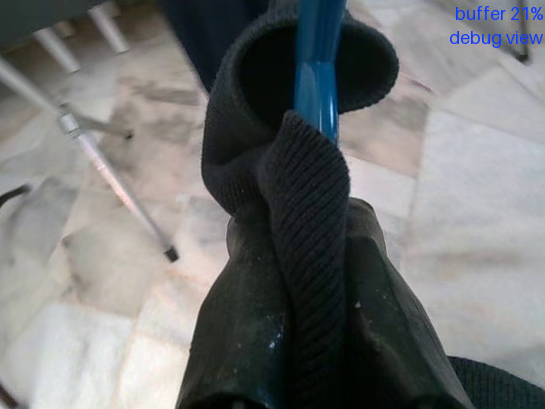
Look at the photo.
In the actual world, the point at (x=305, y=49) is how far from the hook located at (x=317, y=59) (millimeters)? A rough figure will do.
3 millimeters.

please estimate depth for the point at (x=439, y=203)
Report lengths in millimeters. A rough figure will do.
760 millimeters.

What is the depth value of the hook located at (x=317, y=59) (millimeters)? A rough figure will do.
76 millimeters.

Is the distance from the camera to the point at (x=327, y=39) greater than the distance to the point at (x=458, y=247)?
Nope.

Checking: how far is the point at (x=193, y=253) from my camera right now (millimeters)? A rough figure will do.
799 millimeters.

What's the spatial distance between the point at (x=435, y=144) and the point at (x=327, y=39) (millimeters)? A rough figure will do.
856 millimeters.

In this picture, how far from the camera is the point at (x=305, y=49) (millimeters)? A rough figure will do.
76 millimeters.

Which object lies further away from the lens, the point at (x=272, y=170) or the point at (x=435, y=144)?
The point at (x=435, y=144).

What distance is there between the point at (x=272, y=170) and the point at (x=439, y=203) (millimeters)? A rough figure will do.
791 millimeters.

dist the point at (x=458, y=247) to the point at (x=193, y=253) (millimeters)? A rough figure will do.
582 millimeters.

